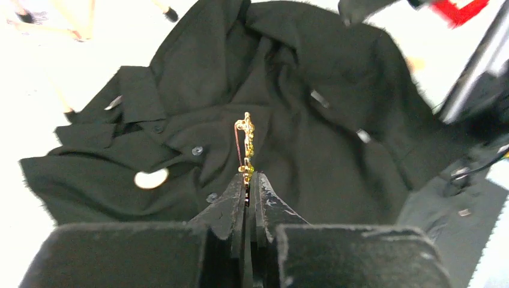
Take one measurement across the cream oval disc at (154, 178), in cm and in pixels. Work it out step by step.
Actual span ~ 4.4 cm
Edges: (134, 182), (166, 177)
Span in pixels = sqrt((166 - 134)**2 + (182 - 177)**2) = 32 px
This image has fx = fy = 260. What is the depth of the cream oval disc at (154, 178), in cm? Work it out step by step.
Depth = focal length * actual span / span in pixels = 260 * 4.4 / 32 = 35.8 cm
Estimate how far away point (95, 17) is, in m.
0.47
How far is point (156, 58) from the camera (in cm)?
42.1
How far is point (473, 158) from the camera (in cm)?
36.6
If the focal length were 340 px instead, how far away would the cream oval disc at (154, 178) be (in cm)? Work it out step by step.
Depth = focal length * actual span / span in pixels = 340 * 4.4 / 32 = 46.8 cm
